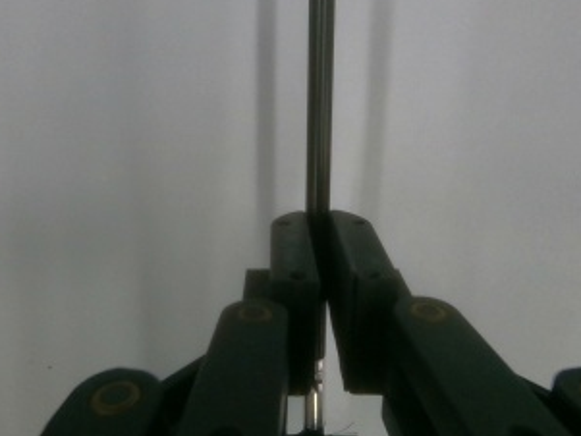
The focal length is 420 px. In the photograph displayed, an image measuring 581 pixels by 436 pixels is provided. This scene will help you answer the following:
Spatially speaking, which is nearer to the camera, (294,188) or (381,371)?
(381,371)

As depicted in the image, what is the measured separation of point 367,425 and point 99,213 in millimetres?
130

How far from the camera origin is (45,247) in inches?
5.72

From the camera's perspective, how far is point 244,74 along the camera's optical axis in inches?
5.30

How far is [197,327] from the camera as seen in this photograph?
0.506ft

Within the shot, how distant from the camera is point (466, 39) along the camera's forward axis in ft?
0.442

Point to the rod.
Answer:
[319, 103]

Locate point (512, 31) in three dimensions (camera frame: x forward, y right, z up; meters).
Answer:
(0.135, 0.071, 0.059)

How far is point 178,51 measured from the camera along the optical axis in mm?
132

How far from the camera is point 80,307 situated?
151 millimetres

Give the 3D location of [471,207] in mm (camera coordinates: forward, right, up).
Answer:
(148, 63, 4)

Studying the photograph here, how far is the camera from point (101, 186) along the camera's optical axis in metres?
0.141

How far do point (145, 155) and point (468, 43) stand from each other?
0.111 meters

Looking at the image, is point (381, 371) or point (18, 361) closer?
point (381, 371)

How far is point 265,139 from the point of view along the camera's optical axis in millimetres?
140

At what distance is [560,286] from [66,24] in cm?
19.2

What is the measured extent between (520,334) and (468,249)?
0.135ft
